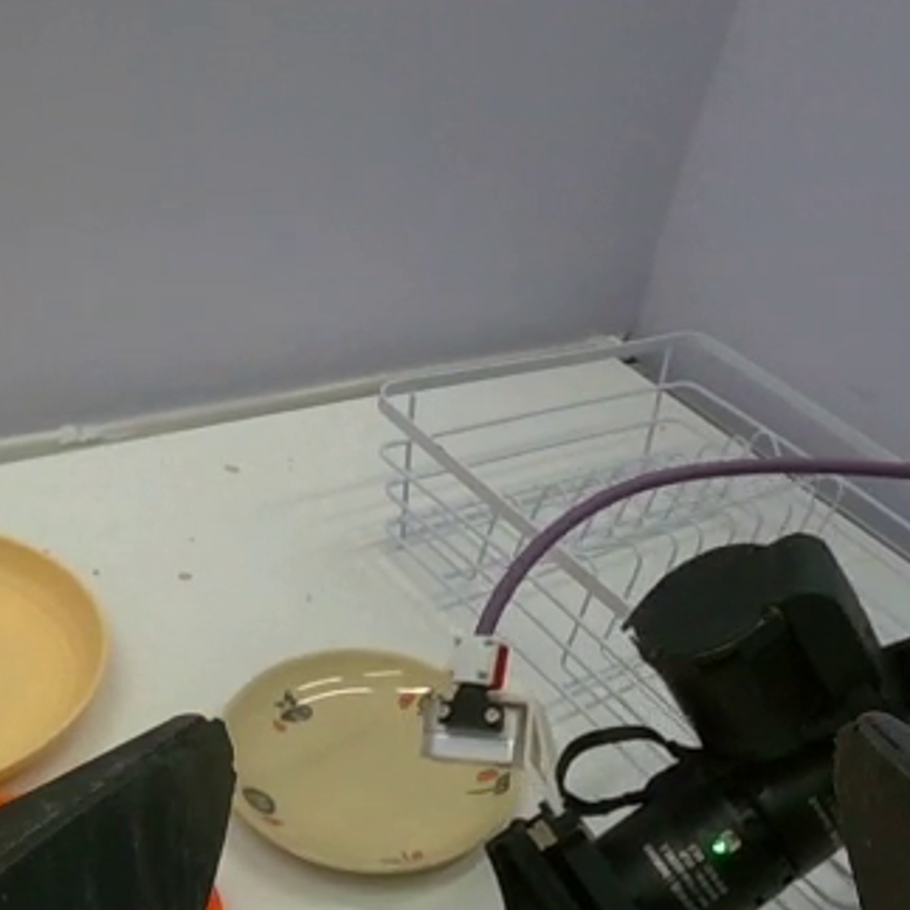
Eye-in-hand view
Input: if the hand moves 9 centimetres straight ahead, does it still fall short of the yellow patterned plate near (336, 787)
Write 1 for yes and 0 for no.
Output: 1
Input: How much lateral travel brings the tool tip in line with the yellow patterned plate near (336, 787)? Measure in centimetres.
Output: 11.1 to the left
